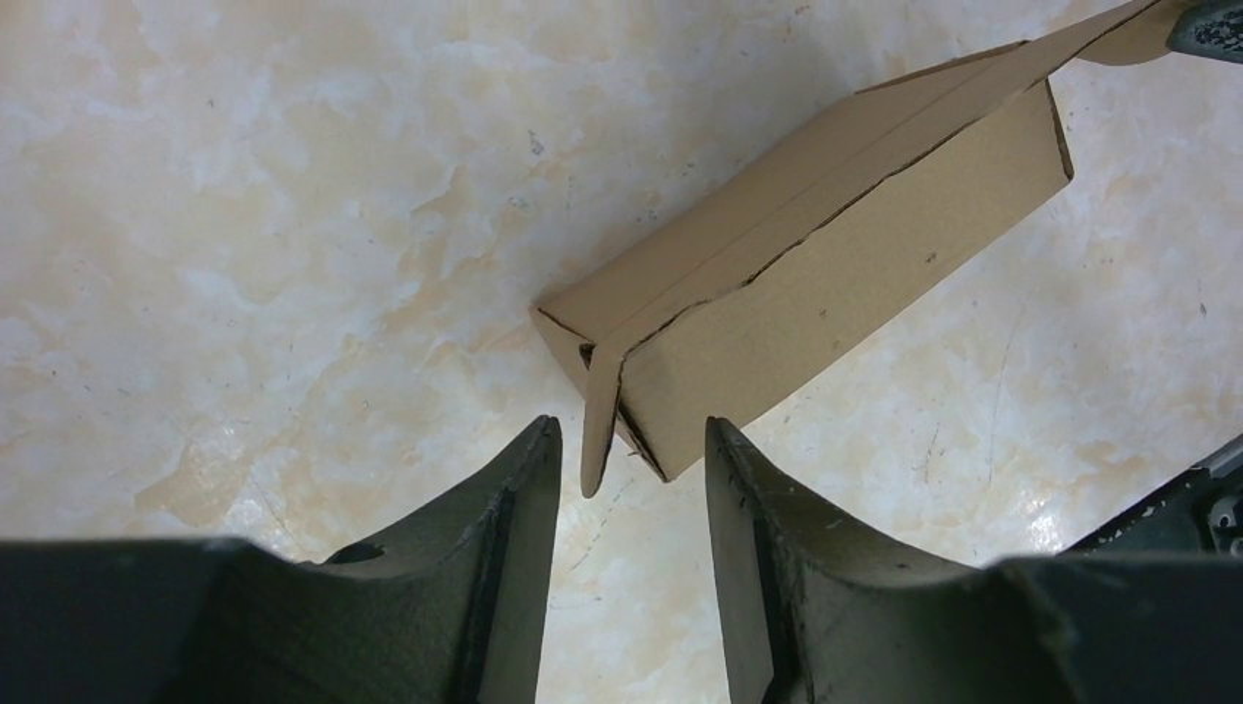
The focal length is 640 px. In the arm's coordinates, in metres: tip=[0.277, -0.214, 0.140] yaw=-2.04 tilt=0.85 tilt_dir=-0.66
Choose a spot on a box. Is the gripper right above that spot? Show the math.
Box: at (692, 333)
Spot straight below the gripper: (617, 423)
Offset right in the image ≈ 0.023 m
Offset up in the image ≈ 0.023 m
Image right, in the arm's axes = (cos(yaw), sin(yaw)) = (cos(-2.04), sin(-2.04)) = (-0.452, -0.892)
Image up, in the arm's axes = (-sin(yaw), cos(yaw)) = (0.892, -0.452)
Move = offset right * image right + offset up * image up = 0.023 * (-0.452, -0.892) + 0.023 * (0.892, -0.452) = (0.010, -0.031) m
Target = tip + move = (0.277, -0.214) + (0.010, -0.031) = (0.287, -0.245) m
Length of the move = sqrt(0.010^2 + (-0.031)^2) = 0.033 m
Lined up (within 0.02 m)? 0.033 >= 0.02, so no
